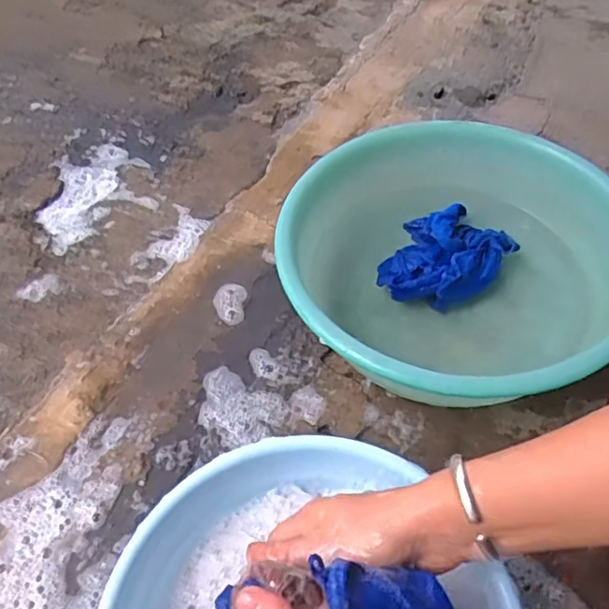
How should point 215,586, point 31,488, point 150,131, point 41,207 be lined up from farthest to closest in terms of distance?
point 150,131 > point 41,207 > point 31,488 > point 215,586

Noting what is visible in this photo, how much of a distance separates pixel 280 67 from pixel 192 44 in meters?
0.211

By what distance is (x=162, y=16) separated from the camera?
117.7 cm

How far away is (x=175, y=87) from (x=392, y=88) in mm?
374

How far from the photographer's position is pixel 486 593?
0.409m

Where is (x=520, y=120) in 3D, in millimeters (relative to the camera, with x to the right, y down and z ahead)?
(326, -278, 870)

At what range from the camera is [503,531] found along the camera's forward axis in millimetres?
325

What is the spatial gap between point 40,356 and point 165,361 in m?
0.147

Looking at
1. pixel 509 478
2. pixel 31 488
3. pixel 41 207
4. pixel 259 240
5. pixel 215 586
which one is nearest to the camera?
pixel 509 478

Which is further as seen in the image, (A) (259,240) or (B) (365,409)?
(A) (259,240)

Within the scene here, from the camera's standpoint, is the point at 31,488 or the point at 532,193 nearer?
the point at 31,488

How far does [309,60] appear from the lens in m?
1.012

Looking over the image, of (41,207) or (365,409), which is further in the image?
(41,207)

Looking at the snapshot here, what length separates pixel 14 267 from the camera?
75.2 centimetres

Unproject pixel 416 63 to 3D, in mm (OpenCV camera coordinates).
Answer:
(187, -405, 968)

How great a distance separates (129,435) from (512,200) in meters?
0.502

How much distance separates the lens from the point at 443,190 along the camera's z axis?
69.3 centimetres

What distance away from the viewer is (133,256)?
743mm

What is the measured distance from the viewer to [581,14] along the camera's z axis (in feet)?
3.329

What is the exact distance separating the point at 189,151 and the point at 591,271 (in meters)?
0.584

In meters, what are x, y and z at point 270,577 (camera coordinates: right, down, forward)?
(-0.019, 0.151, 0.319)

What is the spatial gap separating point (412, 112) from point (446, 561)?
2.354 feet

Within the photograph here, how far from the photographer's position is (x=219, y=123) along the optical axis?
916 millimetres
